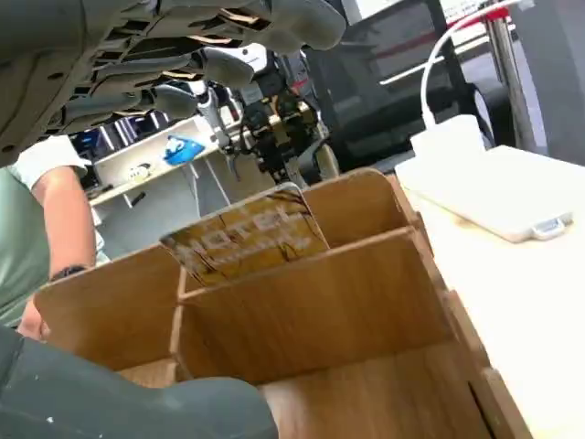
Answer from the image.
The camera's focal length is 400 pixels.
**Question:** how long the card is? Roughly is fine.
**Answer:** 52 millimetres.

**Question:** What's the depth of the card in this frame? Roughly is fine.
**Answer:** 142 millimetres.

